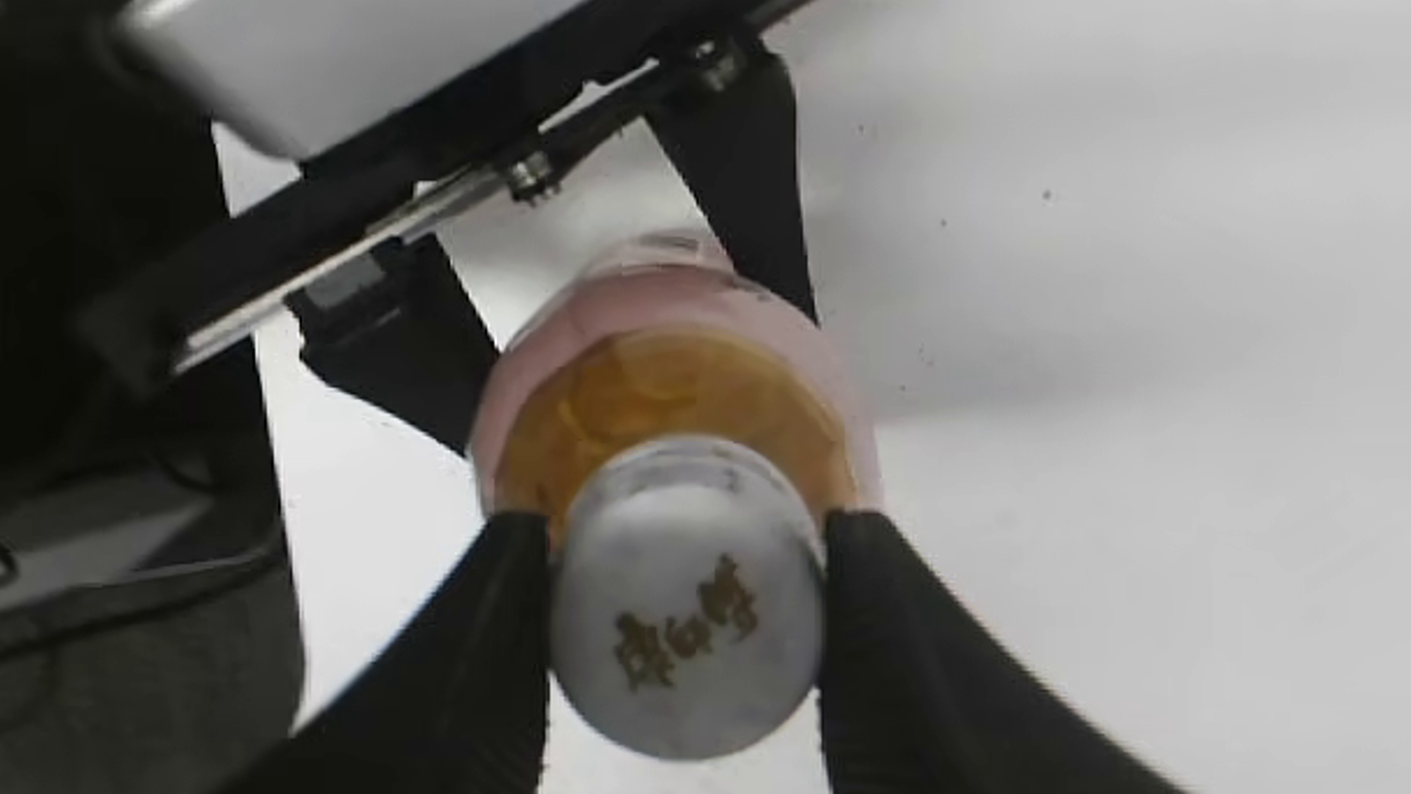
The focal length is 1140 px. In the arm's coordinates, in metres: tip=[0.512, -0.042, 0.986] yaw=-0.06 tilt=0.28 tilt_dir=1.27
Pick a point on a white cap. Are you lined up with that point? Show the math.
White cap: pixel (683, 625)
Where the gripper would land: (691, 600)
Error right in the image ≈ -0.002 m
Error up in the image ≈ 0.001 m
Image right, in the arm's axes = (cos(yaw), sin(yaw)) = (cos(-0.06), sin(-0.06)) = (0.998, -0.060)
Image up, in the arm's axes = (-sin(yaw), cos(yaw)) = (0.060, 0.998)
Move = error right × image right + error up × image up = -0.002 × (0.998, -0.060) + 0.001 × (0.060, 0.998) = (-0.002, 0.001) m
Target = tip + move = (0.512, -0.042) + (-0.002, 0.001) = (0.510, -0.041) m
Distance to move = √((-0.002)² + 0.001²) = 0.002 m
Lined up (within 0.02 m)? 0.002 < 0.02, so yes
